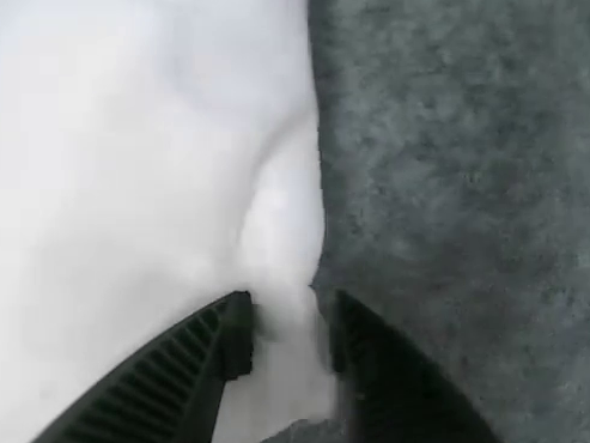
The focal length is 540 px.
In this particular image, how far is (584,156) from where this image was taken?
17.3 cm

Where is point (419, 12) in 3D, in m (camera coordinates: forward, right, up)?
(0.145, 0.033, 0.056)

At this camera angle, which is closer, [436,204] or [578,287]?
[436,204]

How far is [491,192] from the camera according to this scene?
16.6cm

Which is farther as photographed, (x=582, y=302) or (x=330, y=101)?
(x=582, y=302)

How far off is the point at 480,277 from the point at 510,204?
0.025 meters

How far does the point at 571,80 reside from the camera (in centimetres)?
16.5

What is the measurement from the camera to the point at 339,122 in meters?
0.146

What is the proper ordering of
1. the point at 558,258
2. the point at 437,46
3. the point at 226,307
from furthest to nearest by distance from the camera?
the point at 558,258 → the point at 437,46 → the point at 226,307

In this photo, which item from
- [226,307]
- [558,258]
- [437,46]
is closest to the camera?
[226,307]

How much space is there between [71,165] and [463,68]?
108 mm

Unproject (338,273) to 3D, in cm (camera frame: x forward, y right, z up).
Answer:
(15.8, 1.3, -1.5)

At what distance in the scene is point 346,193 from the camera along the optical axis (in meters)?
0.152

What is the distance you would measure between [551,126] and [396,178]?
5.3 cm

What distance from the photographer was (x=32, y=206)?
13.0cm

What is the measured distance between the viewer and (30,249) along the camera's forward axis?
13.3 centimetres

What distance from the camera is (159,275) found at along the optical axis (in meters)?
0.138

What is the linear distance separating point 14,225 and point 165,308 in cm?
4.2

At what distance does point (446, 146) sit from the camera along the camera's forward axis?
0.518 feet

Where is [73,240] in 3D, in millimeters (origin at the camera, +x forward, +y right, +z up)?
(134, -55, -5)

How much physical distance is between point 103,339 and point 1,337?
0.025 m

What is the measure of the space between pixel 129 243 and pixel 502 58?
4.56 inches

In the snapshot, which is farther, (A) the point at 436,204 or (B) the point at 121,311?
(A) the point at 436,204
